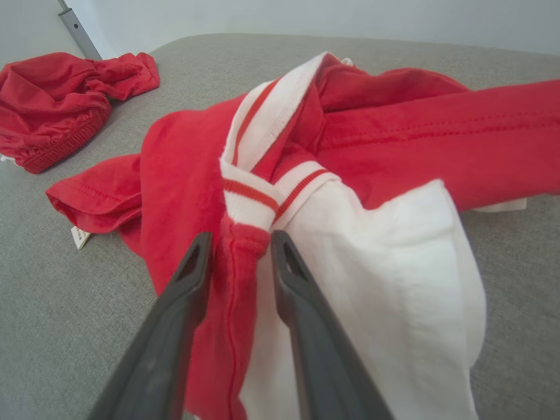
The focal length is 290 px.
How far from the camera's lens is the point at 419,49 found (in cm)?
29.4

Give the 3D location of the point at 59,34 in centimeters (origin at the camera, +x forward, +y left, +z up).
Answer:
(78.6, 66.9, 53.8)

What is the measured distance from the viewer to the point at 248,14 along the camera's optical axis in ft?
1.618

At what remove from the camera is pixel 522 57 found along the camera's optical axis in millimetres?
257

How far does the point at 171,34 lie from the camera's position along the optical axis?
613mm

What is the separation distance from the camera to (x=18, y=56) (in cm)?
71.3

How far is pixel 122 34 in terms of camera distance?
700mm

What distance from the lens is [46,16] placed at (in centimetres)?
74.1

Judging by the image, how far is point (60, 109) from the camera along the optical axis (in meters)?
0.303

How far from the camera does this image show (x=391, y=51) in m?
0.300
